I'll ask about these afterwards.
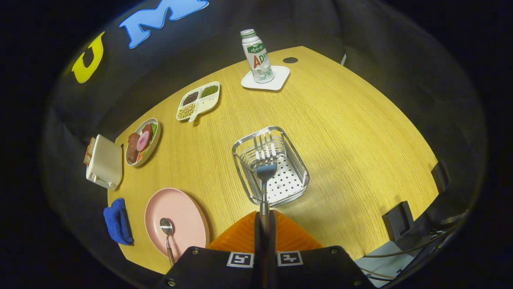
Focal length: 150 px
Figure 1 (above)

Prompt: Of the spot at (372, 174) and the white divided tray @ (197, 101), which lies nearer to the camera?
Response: the spot at (372, 174)

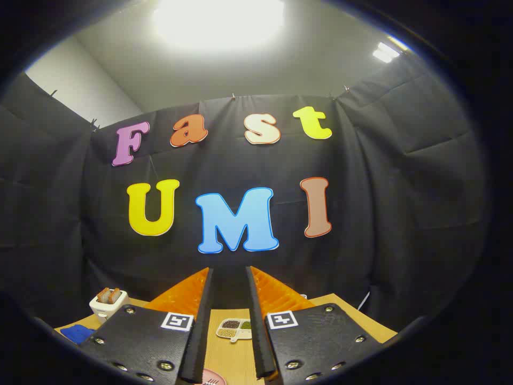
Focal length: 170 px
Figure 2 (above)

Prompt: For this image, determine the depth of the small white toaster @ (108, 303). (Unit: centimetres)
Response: 30.3 cm

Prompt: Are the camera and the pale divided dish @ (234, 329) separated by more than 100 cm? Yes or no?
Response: no

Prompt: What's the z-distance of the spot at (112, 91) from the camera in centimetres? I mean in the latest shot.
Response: 121.6 cm

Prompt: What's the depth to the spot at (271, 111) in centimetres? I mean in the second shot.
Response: 85.9 cm

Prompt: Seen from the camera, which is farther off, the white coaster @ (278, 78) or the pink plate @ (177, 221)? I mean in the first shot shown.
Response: the white coaster

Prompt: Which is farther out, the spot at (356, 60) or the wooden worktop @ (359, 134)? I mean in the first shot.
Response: the spot at (356, 60)

